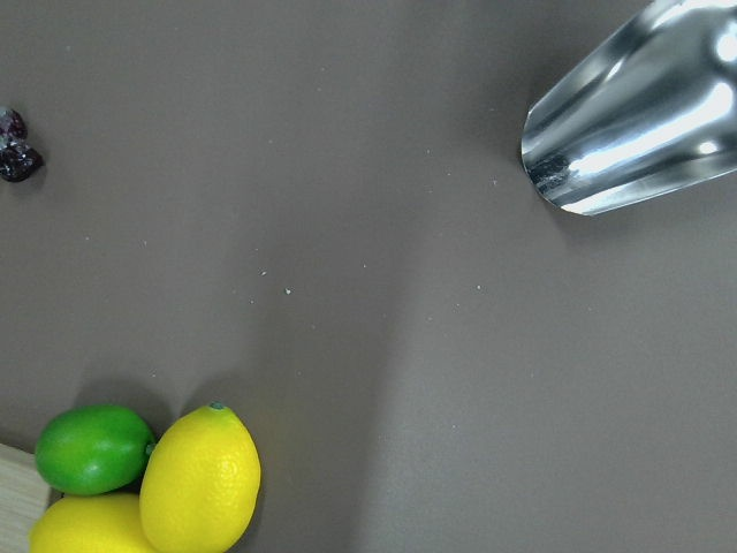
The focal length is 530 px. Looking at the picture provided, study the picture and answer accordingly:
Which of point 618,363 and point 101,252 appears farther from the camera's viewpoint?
point 101,252

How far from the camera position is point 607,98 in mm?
294

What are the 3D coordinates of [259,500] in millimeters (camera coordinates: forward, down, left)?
(348, 148, 72)

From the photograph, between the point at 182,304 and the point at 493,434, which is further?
the point at 182,304

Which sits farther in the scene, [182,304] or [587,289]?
[182,304]

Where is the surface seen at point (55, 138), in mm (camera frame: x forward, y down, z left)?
(355, -91, 210)

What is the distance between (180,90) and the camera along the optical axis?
341 millimetres

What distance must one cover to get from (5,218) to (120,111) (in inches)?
4.39

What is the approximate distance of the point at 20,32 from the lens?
13.98 inches

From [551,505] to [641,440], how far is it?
0.218ft

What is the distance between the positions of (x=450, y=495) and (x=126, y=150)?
30.4 centimetres

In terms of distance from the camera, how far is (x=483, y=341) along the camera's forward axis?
32.4 cm

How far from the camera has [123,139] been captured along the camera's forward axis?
0.349 metres

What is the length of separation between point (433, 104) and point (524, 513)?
10.04 inches

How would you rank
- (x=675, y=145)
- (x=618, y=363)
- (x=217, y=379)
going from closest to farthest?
(x=675, y=145) < (x=618, y=363) < (x=217, y=379)

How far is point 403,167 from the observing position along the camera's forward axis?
324 millimetres

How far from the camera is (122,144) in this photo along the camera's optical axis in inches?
13.73

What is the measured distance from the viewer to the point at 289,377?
0.341m

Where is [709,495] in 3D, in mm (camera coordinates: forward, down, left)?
(311, 130, -199)

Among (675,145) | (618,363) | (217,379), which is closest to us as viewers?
(675,145)

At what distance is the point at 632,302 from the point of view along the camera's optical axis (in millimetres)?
311

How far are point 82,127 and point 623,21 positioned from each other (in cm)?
34.2

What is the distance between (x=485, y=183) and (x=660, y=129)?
0.097 meters
